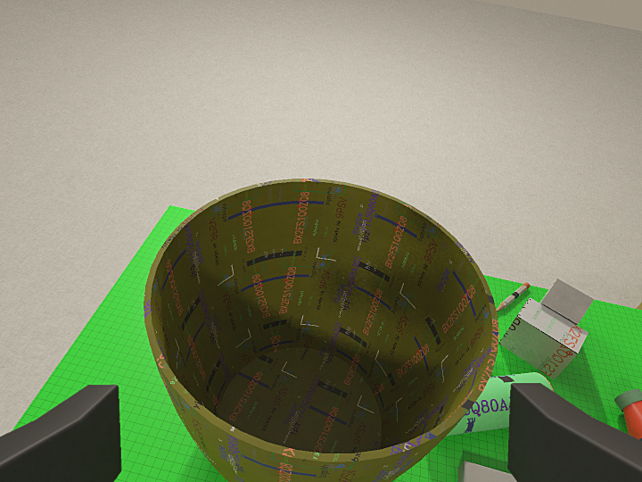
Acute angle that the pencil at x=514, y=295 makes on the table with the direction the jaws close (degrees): 40°
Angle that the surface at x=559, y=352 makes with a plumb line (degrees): 0°
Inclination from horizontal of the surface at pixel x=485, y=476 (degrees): 0°
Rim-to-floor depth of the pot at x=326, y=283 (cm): 22 cm
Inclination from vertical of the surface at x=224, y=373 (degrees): 15°
